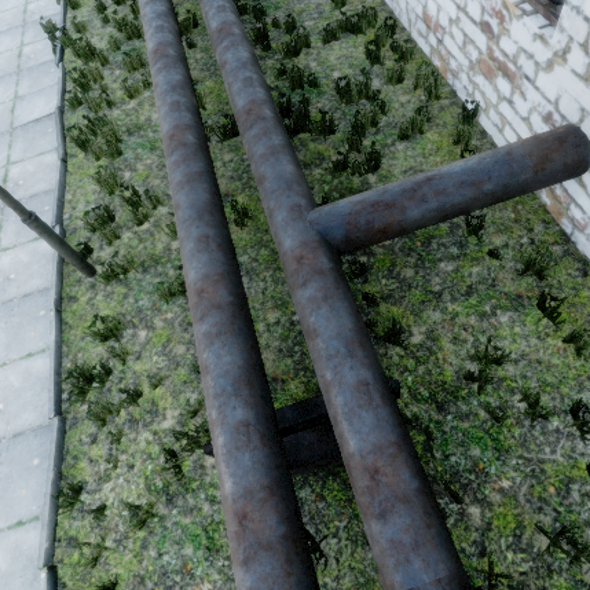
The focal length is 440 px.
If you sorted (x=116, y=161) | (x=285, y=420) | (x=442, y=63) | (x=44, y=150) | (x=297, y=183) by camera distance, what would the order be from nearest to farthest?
(x=285, y=420) < (x=297, y=183) < (x=442, y=63) < (x=116, y=161) < (x=44, y=150)

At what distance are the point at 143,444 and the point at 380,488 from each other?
294 centimetres

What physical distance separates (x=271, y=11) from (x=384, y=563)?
961 centimetres

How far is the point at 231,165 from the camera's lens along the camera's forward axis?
689 centimetres

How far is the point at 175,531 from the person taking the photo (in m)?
4.60

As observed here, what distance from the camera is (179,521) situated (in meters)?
4.64

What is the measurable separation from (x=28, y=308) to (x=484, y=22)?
7238 mm

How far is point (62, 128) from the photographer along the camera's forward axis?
26.2 ft

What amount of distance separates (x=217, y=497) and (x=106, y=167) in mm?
5013

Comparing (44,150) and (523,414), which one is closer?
(523,414)

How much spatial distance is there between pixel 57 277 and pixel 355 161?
453 cm

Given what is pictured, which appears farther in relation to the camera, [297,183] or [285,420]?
[297,183]

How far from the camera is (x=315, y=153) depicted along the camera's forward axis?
6.71 meters

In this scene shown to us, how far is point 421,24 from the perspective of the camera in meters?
7.11

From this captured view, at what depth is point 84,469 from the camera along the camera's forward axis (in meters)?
5.06

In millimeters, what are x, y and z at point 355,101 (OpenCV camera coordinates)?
(989, -3168, 6980)

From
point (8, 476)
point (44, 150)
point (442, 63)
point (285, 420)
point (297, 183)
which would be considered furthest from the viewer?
point (44, 150)

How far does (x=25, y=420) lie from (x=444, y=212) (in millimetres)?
5457

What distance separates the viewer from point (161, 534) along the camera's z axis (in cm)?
462

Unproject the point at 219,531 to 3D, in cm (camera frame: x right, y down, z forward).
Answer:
(-75, 234, 453)

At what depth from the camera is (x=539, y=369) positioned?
467 centimetres

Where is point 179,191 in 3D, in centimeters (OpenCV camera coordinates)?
(-133, -120, 505)

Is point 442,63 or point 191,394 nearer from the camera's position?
point 191,394
